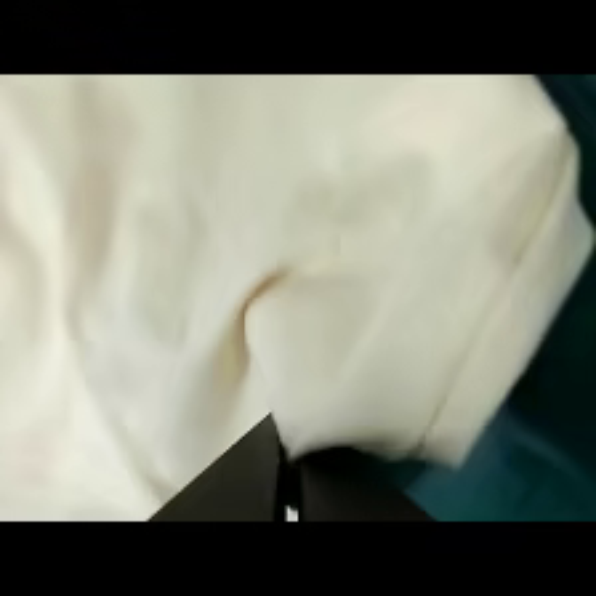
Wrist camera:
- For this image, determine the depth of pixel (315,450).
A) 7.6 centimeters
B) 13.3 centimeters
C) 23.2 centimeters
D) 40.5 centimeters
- B
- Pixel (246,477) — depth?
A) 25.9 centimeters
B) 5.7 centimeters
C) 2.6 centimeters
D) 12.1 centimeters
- D
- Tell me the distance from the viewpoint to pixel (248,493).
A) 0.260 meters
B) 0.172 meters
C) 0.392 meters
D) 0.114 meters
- D
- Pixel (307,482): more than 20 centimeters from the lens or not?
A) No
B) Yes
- A
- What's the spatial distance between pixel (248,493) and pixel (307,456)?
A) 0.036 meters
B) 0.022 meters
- B
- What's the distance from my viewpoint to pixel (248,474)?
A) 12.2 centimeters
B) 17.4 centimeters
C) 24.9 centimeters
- A
